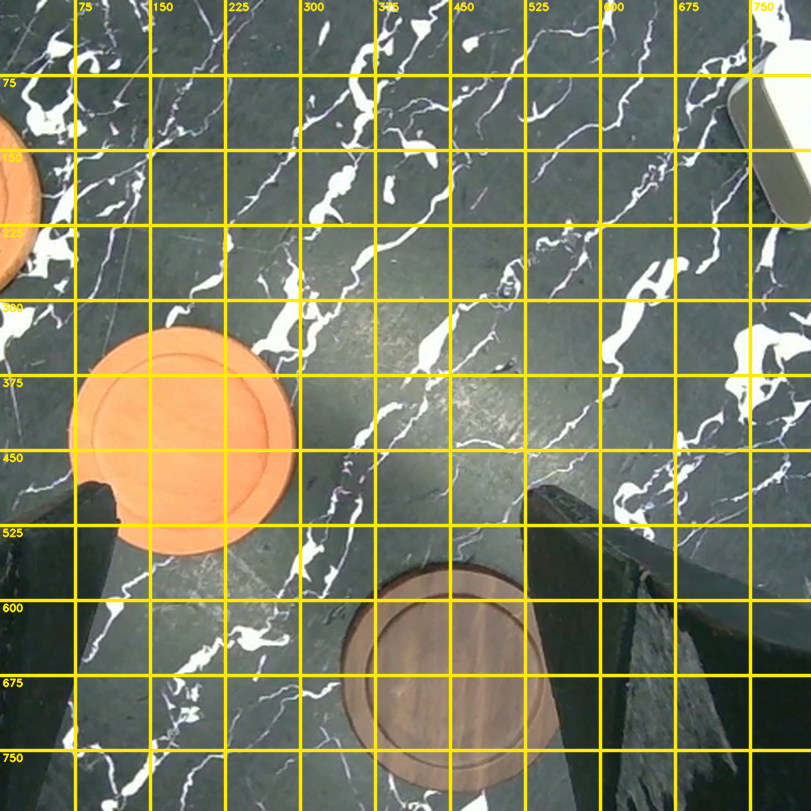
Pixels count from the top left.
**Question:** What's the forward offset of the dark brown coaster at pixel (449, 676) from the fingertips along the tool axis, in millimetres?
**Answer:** 22 millimetres.

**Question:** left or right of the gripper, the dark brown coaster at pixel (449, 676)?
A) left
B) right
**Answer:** B

